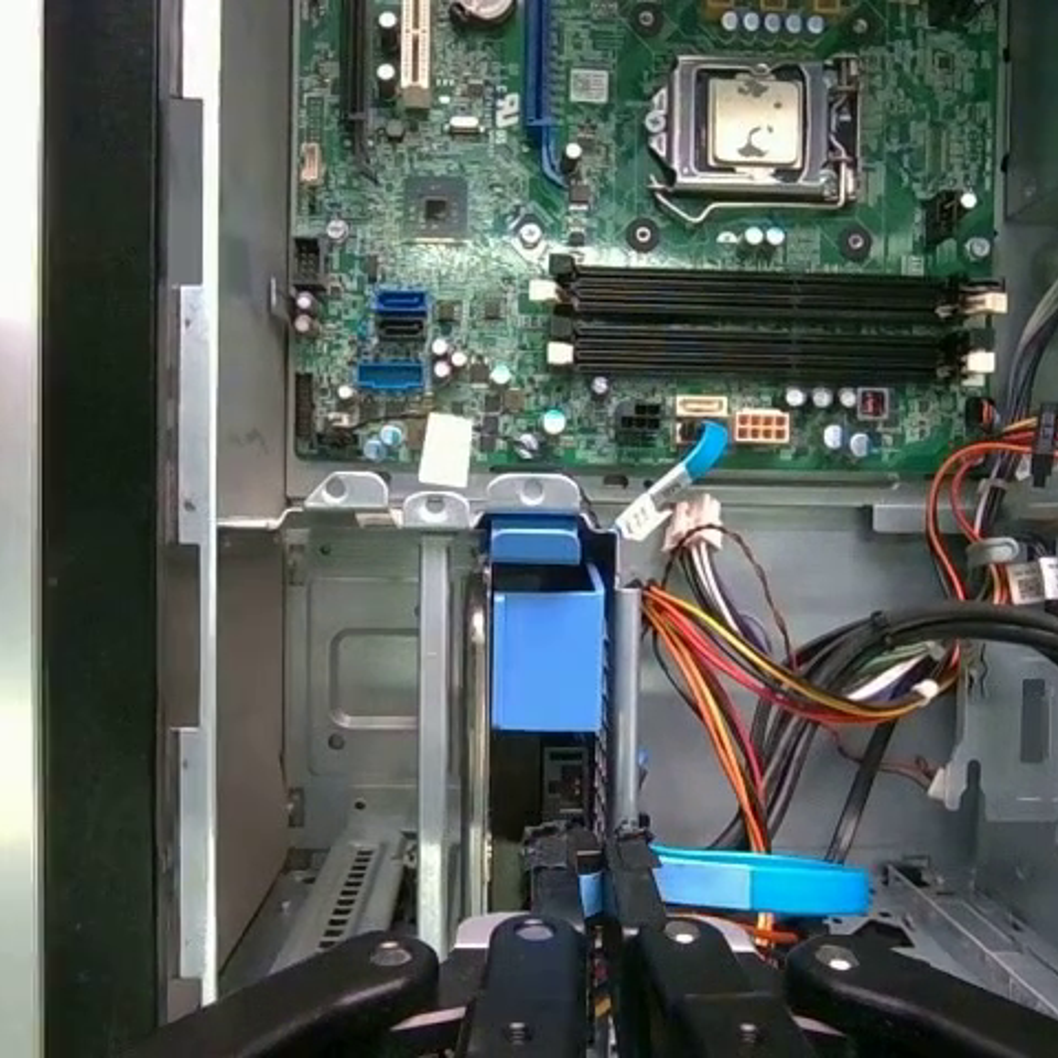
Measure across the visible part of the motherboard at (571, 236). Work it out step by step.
True size ~ 25.2 cm
Opposite edges: (292, 236), (995, 236)
Size in pixels = 995 - 292 = 703 px
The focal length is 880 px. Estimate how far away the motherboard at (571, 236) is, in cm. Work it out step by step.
Depth = focal length * true size / size in pixels = 880 * 25.2 / 703 = 31.5 cm
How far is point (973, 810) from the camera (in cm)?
32.8
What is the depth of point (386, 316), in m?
0.302
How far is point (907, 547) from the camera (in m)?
0.326
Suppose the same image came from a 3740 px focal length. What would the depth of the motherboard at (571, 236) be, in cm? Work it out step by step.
Depth = focal length * true size / size in pixels = 3740 * 25.2 / 703 = 134.1 cm
